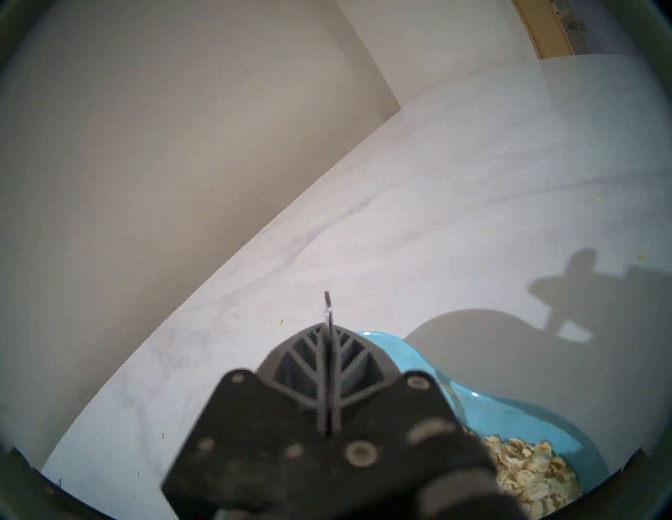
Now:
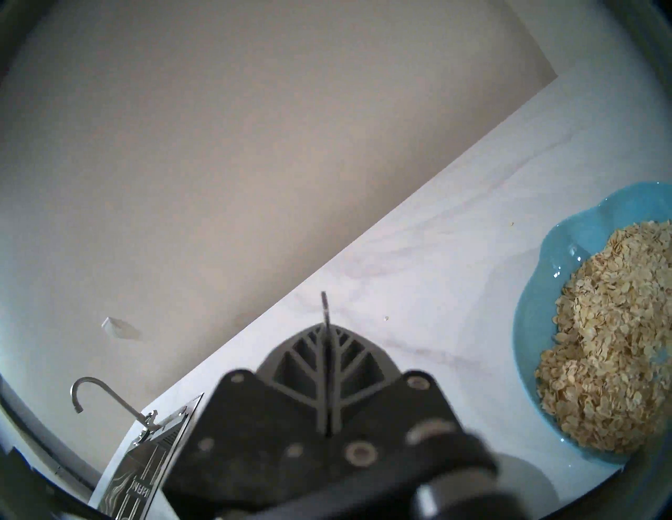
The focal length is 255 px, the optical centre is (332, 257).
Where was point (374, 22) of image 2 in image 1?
[200, 60]
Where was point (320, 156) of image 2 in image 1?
[140, 208]
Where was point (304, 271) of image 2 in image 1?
[139, 337]
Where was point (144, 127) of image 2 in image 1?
out of view
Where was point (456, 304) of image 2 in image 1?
hidden
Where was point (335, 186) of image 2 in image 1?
[161, 240]
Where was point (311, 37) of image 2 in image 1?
[129, 77]
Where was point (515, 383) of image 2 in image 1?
out of view
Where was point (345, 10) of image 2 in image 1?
[169, 47]
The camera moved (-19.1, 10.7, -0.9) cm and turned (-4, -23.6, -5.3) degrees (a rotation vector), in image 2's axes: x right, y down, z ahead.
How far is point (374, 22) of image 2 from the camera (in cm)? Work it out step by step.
Match in image 1: (200, 60)
Lens distortion: too large to triangulate
Depth by eye: about 72.8 cm
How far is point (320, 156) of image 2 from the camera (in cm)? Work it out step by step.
Match in image 1: (140, 208)
Lens distortion: too large to triangulate
Depth by eye: about 86.4 cm
